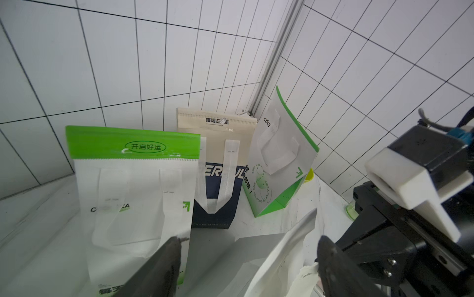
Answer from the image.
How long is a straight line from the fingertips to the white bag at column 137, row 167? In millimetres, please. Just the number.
160

